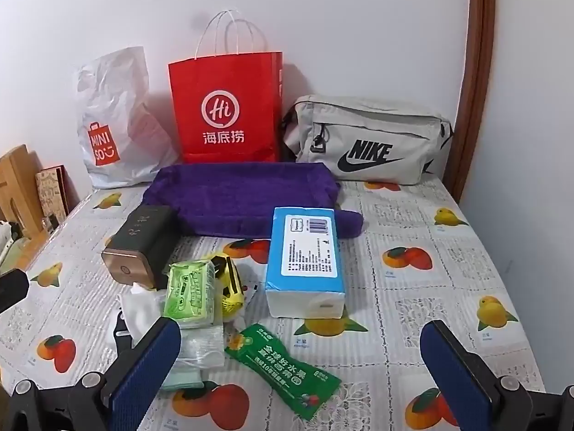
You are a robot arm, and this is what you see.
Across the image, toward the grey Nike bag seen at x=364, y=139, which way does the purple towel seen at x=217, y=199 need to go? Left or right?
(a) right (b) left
(a)
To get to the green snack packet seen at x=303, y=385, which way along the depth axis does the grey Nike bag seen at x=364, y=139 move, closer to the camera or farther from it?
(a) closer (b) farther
(a)
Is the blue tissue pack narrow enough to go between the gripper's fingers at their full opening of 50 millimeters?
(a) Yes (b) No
(b)
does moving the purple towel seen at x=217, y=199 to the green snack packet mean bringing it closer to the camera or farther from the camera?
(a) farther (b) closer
(b)
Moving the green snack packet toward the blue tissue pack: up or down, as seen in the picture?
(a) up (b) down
(a)
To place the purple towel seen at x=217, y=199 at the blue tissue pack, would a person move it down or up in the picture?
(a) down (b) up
(a)
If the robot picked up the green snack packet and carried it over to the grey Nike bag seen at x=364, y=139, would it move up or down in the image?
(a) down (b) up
(b)
